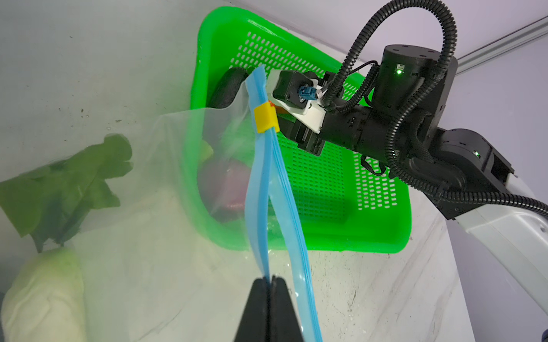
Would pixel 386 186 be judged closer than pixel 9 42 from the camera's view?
No

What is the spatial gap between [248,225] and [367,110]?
24.4cm

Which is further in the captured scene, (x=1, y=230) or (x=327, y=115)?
(x=327, y=115)

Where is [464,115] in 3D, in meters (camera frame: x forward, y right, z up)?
(0.726, 0.532, 0.147)

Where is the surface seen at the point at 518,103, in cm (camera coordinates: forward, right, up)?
(63.8, 60.2, 15.8)

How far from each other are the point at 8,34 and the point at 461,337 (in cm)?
93.2

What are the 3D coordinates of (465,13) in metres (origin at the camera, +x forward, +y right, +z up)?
(0.540, 0.412, 0.318)

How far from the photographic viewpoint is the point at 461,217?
0.867ft

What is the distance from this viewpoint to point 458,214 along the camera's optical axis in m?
0.266

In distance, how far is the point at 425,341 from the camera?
1.813ft

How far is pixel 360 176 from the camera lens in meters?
0.494

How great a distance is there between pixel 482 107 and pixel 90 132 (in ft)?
2.864

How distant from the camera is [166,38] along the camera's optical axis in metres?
0.345

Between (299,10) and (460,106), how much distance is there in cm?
55.1

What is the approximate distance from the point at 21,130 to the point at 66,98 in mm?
48

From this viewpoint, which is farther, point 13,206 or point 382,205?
point 382,205

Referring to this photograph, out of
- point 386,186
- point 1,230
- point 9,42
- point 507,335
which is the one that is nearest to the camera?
point 1,230

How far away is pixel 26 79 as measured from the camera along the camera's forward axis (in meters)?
0.252

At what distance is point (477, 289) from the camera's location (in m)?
0.716

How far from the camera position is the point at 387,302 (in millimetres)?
508

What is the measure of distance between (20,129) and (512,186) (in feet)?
1.565

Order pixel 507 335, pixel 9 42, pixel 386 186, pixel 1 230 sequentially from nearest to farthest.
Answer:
pixel 1 230 → pixel 9 42 → pixel 386 186 → pixel 507 335

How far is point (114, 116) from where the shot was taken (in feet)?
0.959
